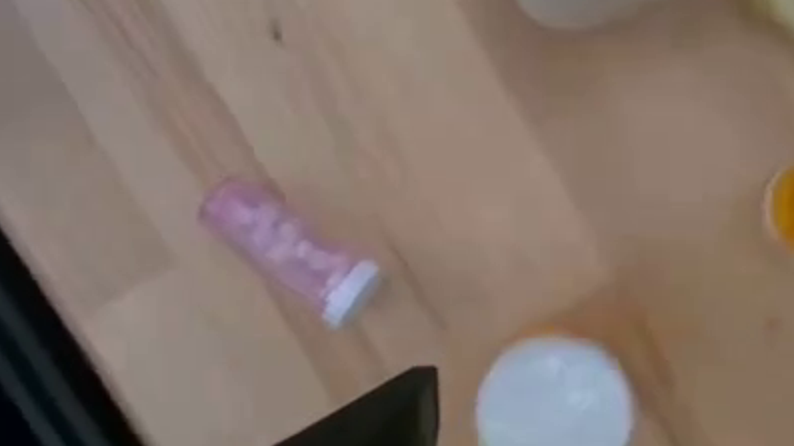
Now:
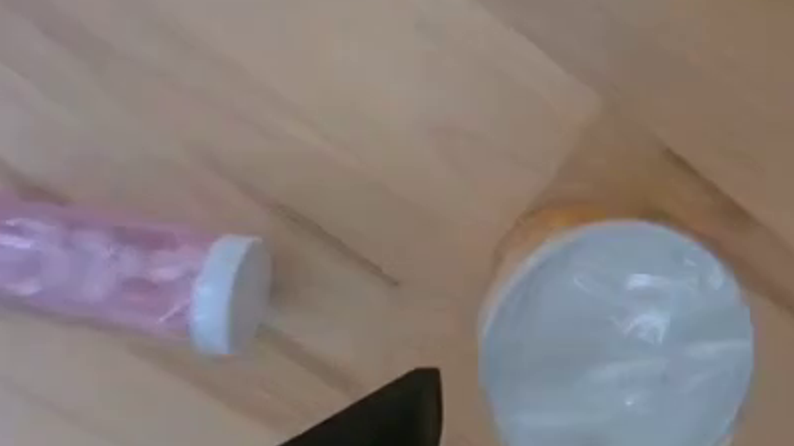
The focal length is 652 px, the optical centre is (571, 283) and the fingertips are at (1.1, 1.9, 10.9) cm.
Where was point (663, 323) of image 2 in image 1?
[588, 403]
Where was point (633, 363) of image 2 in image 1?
[565, 416]
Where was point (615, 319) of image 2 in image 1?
[564, 390]
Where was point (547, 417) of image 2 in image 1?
[511, 427]
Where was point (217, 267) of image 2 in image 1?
[355, 276]
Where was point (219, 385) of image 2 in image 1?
[319, 346]
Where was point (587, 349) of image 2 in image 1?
[544, 399]
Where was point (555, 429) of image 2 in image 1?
[514, 439]
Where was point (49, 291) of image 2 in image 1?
[254, 245]
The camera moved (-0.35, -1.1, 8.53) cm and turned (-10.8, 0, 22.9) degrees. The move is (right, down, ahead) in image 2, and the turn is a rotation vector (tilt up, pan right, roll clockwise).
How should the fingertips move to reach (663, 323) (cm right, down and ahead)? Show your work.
Same point in image 1: (588, 403)
Lens distortion: small
Corrected for the turn = (588, 403) rotated by (10.8, 0, -22.9) degrees = (608, 266)
Parallax in y = 266 - 323 = -57 px
Pixels from centre = 266 - 283 = -17 px
Depth = (focal length × move down - pixels from centre × move ahead) / parallax = (652 × (-1.1) - (-17) × 8.53) / (-57) = (-717.2 - (-145.01)) / (-57) = -572.19 / (-57) = 10.0 cm
Right of the camera = (x - centre x) × depth / focal length = (663 - 571) × 10.0 / 652 = 1.4 cm
Down from the camera = (y - centre y) × depth / focal length = (323 - 283) × 10.0 / 652 = 0.6 cm
Offset = (right, down, depth) - fingertips = (1.4, 0.6, 10.0) - (1.1, 1.9, 10.9) = (0.3, -1.3, -0.9) cm
Between the fingers? maybe
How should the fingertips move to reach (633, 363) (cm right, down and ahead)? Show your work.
Same point in image 1: (565, 416)
Lens distortion: small
Corrected for the turn = (565, 416) rotated by (10.8, 0, -22.9) degrees = (592, 287)
Parallax in y = 287 - 363 = -76 px
Pixels from centre = 287 - 283 = 4 px
Depth = (focal length × move down - pixels from centre × move ahead) / parallax = (652 × (-1.1) - 4 × 8.53) / (-76) = (-717.2 - 34.12) / (-76) = -751.32 / (-76) = 9.9 cm
Right of the camera = (x - centre x) × depth / focal length = (633 - 571) × 9.9 / 652 = 0.9 cm
Down from the camera = (y - centre y) × depth / focal length = (363 - 283) × 9.9 / 652 = 1.2 cm
Offset = (right, down, depth) - fingertips = (0.9, 1.2, 9.9) - (1.1, 1.9, 10.9) = (-0.2, -0.7, -1.0) cm
Between the fingers? yes
